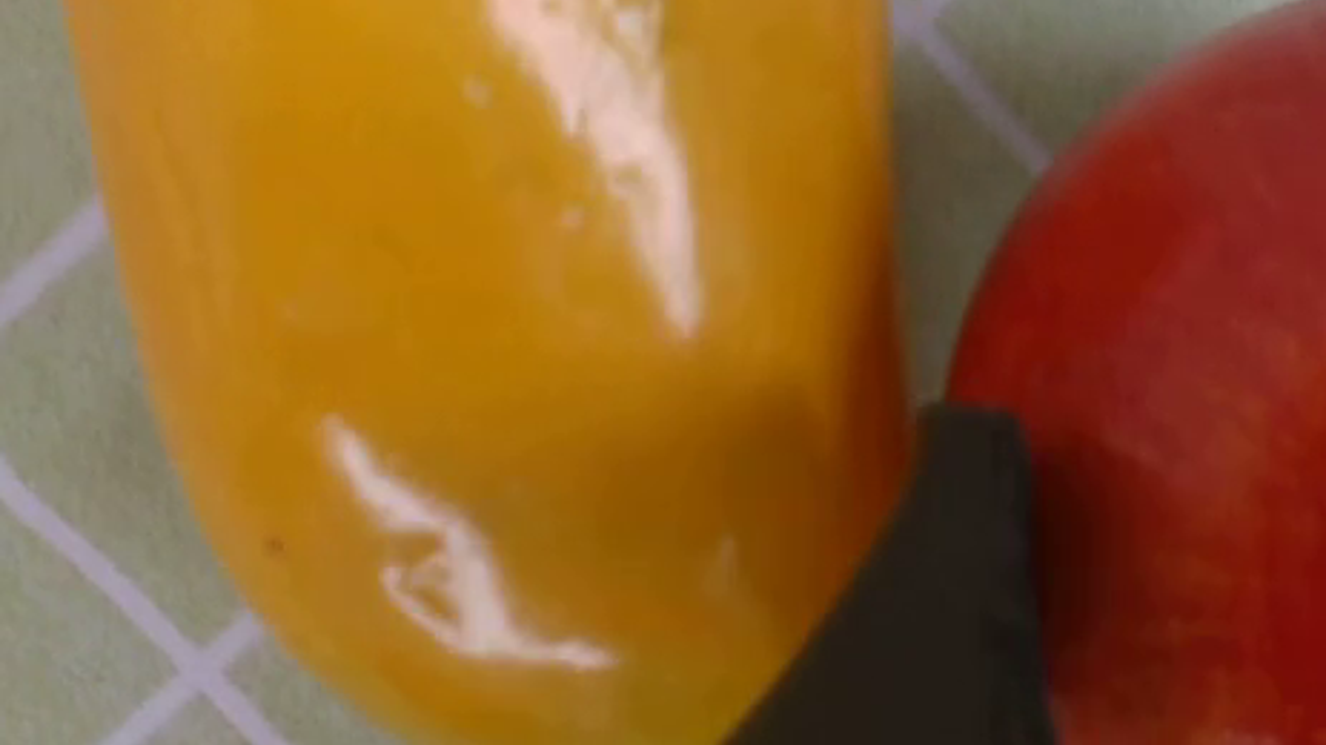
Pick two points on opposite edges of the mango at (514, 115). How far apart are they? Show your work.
Actual size ≈ 6.2 cm
Opposite edges: (97, 164), (885, 73)
Apparent size = √((885 − 97)² + (164 − 73)²) = 793 px
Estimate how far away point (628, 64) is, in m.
0.124
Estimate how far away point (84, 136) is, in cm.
17.7
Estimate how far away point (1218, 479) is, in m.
0.104
